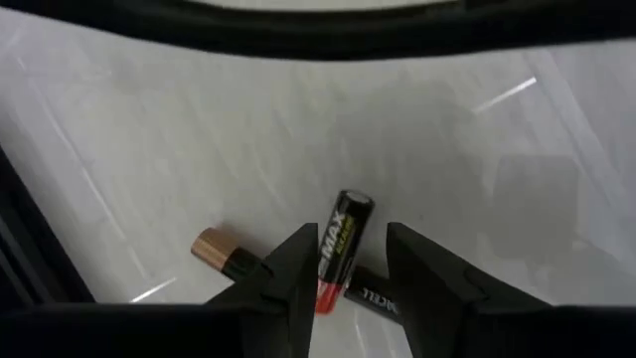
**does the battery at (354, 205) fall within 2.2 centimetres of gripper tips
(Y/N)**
Y

